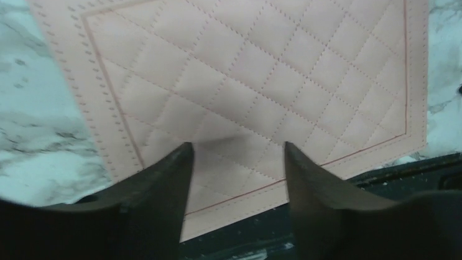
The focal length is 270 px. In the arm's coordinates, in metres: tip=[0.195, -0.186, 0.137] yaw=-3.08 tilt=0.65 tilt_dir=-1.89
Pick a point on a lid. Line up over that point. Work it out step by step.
Lid: at (258, 55)
Spot straight below the gripper: (230, 135)
Error right in the image ~ 0.018 m
Error up in the image ~ 0.049 m
Image right, in the arm's axes = (cos(yaw), sin(yaw)) = (cos(-3.08), sin(-3.08)) = (-0.998, -0.062)
Image up, in the arm's axes = (-sin(yaw), cos(yaw)) = (0.062, -0.998)
Move = error right * image right + error up * image up = 0.018 * (-0.998, -0.062) + 0.049 * (0.062, -0.998) = (-0.015, -0.050) m
Target = tip + move = (0.195, -0.186) + (-0.015, -0.050) = (0.180, -0.236) m
Length of the move = sqrt((-0.015)**2 + (-0.050)**2) = 0.052 m
Lined up before the move (within 0.02 m)? 0.052 >= 0.02, so no
